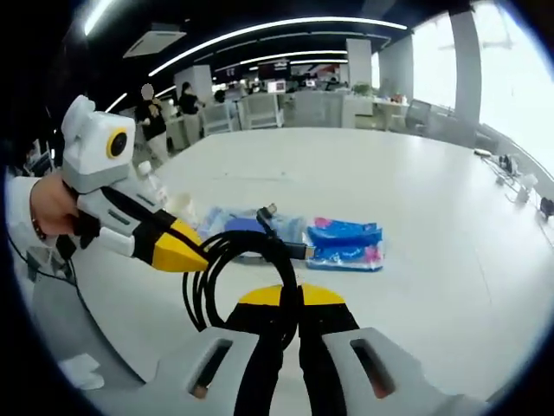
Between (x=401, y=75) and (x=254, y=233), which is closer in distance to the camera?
(x=254, y=233)

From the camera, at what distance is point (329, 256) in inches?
11.20

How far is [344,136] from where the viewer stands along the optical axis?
808mm

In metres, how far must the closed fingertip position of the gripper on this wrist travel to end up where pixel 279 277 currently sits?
0.158

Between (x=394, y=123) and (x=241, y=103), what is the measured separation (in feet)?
8.749

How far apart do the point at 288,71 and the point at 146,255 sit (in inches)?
140.21

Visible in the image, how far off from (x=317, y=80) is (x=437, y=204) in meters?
5.734

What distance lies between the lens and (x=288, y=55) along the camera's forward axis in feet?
13.969

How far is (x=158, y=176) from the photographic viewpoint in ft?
2.247

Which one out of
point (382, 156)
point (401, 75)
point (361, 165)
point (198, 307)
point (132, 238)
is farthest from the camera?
point (401, 75)

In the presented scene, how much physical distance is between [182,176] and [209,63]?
5.695 metres

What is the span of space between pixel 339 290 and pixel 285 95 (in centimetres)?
335.7

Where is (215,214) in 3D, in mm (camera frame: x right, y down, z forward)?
(-156, 27, 375)

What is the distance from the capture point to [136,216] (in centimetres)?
12.1

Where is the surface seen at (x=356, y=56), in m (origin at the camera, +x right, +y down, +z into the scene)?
(2.034, -4.292, 3.874)

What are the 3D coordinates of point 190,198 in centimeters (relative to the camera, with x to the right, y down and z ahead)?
(-19.5, -0.6, 33.6)

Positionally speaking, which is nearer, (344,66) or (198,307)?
(198,307)

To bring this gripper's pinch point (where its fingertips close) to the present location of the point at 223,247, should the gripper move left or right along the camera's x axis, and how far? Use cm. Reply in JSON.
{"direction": "left", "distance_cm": 6.6}

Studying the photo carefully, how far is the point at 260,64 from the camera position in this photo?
8.818 ft

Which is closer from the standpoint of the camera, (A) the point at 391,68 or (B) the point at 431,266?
(B) the point at 431,266

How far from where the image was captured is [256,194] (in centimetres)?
46.8

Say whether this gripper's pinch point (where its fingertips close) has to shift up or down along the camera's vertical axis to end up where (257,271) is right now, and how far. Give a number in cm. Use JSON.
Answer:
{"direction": "down", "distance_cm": 5.9}

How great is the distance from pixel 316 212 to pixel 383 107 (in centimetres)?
332.0

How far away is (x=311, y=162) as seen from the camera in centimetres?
59.2

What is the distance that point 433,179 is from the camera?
452mm

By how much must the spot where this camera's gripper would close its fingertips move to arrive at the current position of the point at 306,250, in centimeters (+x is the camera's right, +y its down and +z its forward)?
(0.3, -2.0, 0.3)

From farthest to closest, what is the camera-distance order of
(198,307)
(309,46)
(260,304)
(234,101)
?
(309,46) > (234,101) > (198,307) > (260,304)
